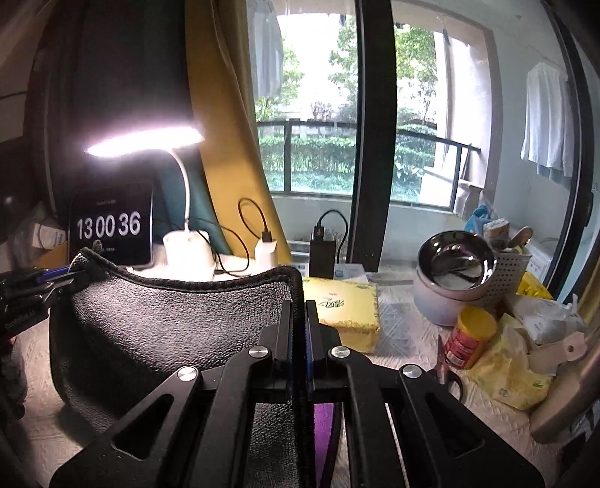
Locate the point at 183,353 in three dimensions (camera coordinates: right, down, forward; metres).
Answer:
(-0.073, 0.069, 0.123)

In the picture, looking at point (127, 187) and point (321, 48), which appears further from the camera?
point (321, 48)

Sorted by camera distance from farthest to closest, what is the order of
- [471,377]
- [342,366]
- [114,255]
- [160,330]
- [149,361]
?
[114,255] > [471,377] > [160,330] > [149,361] > [342,366]

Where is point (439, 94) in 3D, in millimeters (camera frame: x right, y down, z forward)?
(1495, -1583, 1698)

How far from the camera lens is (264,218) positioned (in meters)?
0.337

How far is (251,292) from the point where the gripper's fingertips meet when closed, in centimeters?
4.4

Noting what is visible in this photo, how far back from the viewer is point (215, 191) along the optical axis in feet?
1.226

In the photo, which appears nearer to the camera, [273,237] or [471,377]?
[471,377]

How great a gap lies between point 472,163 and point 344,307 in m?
2.247

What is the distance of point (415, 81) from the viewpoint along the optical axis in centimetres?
171.5

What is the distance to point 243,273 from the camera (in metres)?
0.404

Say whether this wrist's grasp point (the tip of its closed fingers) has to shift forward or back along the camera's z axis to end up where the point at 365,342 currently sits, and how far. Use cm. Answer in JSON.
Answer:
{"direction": "forward", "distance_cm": 11.1}

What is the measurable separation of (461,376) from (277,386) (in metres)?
0.264

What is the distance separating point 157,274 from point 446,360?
49.8 cm

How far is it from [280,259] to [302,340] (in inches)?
12.33

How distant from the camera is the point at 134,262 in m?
0.384

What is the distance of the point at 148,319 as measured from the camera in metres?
0.144

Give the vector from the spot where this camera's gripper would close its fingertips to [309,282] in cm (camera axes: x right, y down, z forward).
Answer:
(1.5, 1.3, 17.6)

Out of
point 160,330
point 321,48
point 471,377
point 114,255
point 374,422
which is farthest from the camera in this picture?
point 321,48

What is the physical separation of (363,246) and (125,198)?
529 mm

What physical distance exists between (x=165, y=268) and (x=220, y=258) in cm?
11.7

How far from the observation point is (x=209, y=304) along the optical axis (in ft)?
0.513

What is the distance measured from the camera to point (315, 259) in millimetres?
338

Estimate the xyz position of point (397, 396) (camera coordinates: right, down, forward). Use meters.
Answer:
(0.034, 0.052, 0.061)

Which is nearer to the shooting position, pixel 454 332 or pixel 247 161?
pixel 454 332

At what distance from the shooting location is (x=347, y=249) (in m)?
0.535

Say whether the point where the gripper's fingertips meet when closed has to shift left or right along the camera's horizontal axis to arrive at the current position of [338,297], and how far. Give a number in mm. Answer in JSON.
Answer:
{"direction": "right", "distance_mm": 49}
